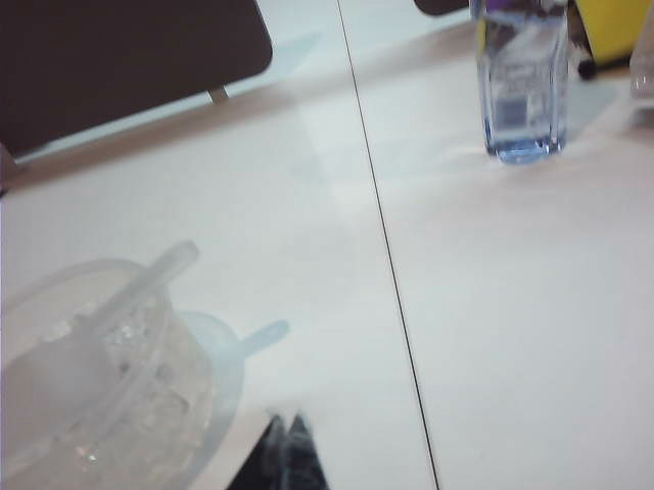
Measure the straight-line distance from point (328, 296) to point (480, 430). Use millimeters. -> 135 mm
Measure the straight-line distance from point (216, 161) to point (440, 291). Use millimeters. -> 346 mm
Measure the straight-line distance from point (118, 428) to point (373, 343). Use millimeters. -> 143 mm
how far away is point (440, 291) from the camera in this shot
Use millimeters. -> 296 mm
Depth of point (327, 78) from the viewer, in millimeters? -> 635 mm
